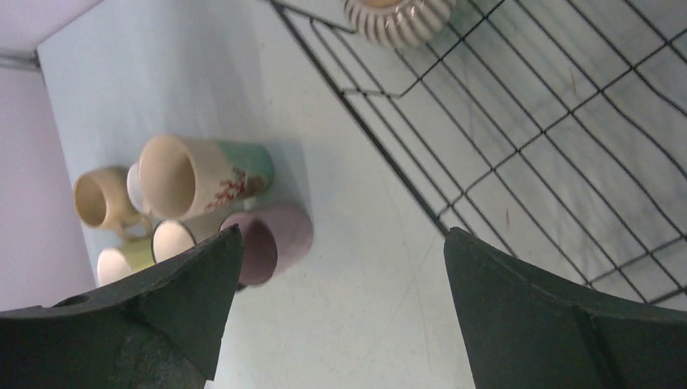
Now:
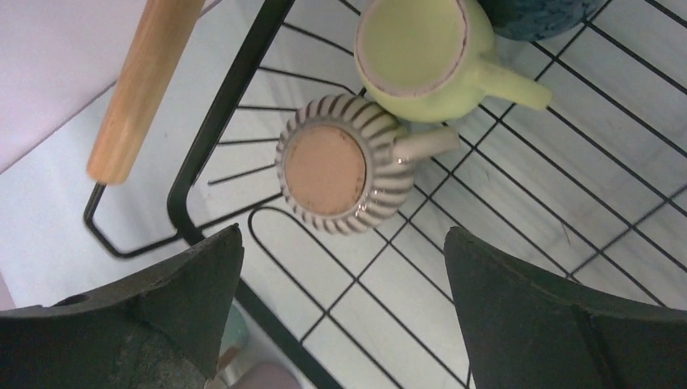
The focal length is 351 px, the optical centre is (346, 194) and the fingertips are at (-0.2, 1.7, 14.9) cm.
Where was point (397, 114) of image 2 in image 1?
out of view
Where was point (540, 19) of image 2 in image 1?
out of view
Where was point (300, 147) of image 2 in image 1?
out of view
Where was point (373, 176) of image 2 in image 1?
out of view
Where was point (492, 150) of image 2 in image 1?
out of view
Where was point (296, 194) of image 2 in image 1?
out of view
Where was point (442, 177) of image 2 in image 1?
[477, 20]
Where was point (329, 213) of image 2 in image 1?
[373, 6]
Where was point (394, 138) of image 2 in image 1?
out of view
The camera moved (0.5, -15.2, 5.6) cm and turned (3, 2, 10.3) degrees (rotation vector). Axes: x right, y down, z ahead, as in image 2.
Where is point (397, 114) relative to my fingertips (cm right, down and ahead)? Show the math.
In image 1: out of view, so can't triangulate
Depth ≈ 20.6 cm
Right of the camera = (x − centre x) × depth / focal length = (397 − 346) × 20.6 / 351 = 3.0 cm
Down from the camera = (y − centre y) × depth / focal length = (114 − 194) × 20.6 / 351 = -4.7 cm
From the fingertips = (right, down, depth) − fingertips = (3.0, -4.7, 20.6) − (-0.2, 1.7, 14.9) = (3.2, -6.4, 5.7) cm
Between the fingers? no
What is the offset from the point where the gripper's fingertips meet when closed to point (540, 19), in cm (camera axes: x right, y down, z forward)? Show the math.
In image 1: out of view, so can't triangulate
Depth ≈ 20.6 cm
Right of the camera ≈ 11.6 cm
Down from the camera ≈ -10.4 cm
From the fingertips = (right, down, depth) − fingertips = (11.6, -10.4, 20.6) − (-0.2, 1.7, 14.9) = (11.8, -12.1, 5.7) cm
Between the fingers? no
